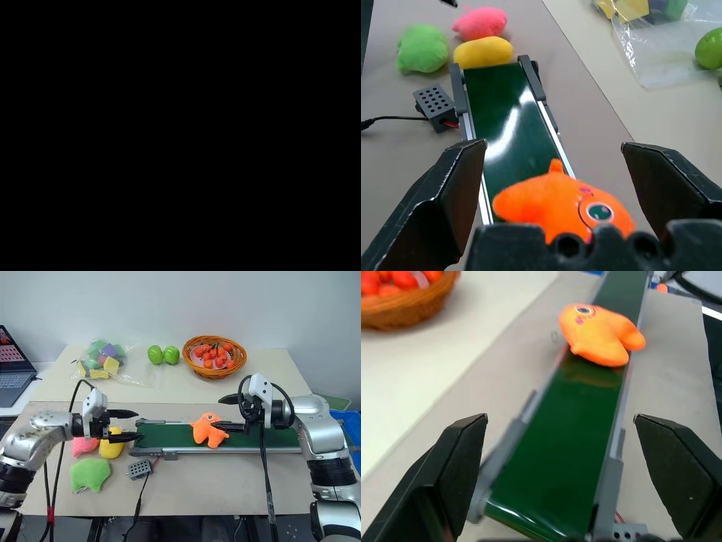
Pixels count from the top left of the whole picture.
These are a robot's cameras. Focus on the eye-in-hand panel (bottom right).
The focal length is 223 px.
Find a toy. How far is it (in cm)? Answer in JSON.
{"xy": [601, 333], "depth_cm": 25.6}
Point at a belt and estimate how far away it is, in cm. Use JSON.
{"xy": [570, 441], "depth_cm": 19.2}
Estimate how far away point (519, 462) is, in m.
0.177
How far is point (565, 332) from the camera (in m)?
0.269
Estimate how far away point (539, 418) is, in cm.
20.5
